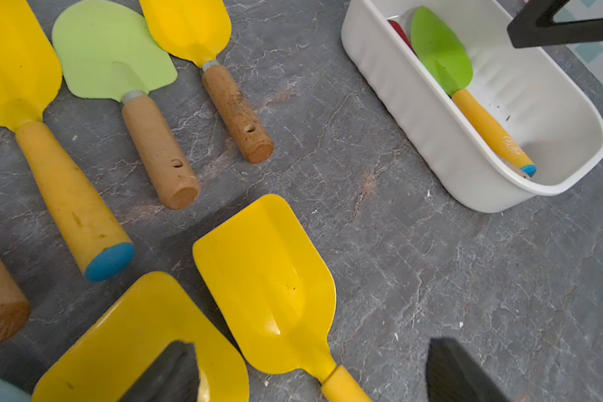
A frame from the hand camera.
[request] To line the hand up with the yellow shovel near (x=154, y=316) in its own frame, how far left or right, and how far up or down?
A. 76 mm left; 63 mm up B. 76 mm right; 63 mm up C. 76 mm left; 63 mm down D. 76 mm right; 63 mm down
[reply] C. 76 mm left; 63 mm down
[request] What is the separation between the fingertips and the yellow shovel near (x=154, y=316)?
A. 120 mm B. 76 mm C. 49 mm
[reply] A. 120 mm
